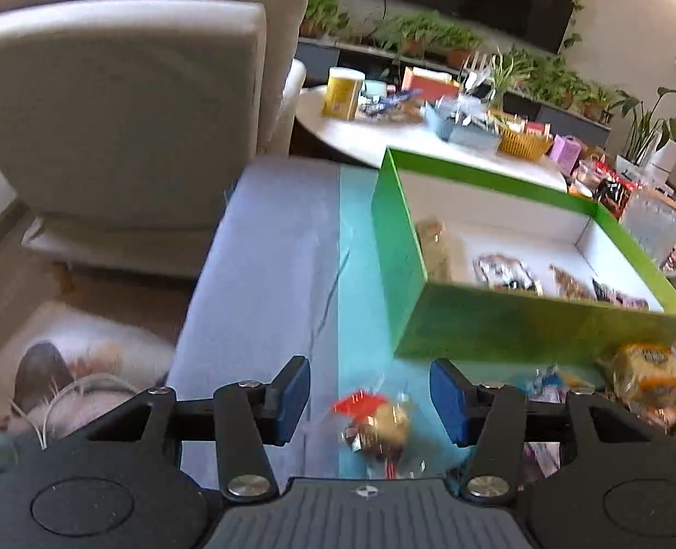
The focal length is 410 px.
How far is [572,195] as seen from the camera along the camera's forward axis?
0.411 metres

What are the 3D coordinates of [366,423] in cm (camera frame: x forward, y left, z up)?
(19.4, -1.4, -7.4)

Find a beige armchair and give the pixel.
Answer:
[121,113]

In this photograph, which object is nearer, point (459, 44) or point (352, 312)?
point (352, 312)

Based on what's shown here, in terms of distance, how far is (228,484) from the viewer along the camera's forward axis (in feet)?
0.204

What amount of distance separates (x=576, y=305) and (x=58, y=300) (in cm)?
103.4

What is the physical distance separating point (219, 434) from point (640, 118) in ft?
11.354

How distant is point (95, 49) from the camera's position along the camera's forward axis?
0.375 metres

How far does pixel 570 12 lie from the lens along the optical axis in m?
1.977

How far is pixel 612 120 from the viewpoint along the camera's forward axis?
7.864ft

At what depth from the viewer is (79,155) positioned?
0.557 m

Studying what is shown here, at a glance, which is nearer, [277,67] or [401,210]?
[401,210]

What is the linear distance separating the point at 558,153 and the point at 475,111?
5.535 ft

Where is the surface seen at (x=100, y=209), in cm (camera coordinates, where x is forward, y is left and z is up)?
(71.3, 47.8, 12.8)

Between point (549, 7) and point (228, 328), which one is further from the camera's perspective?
point (549, 7)

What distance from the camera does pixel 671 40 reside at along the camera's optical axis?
1997 mm

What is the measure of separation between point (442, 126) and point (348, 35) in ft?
5.321

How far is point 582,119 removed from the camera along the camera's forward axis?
2.297 m
